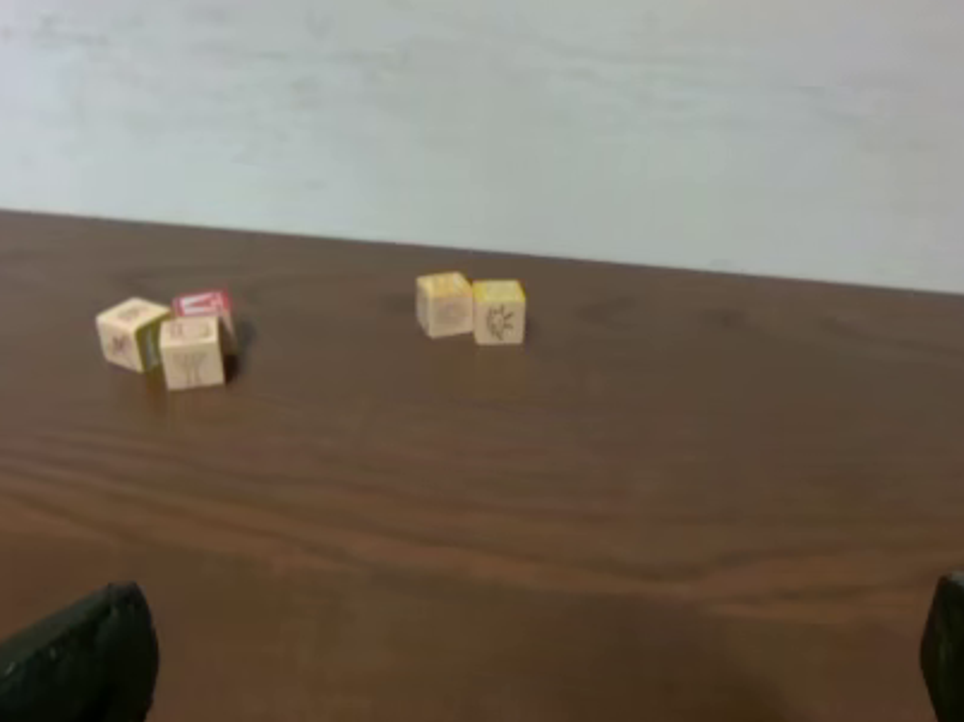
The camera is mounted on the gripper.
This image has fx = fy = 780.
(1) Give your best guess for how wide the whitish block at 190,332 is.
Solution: About 3.0 centimetres.
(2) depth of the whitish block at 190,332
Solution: About 42.1 centimetres.
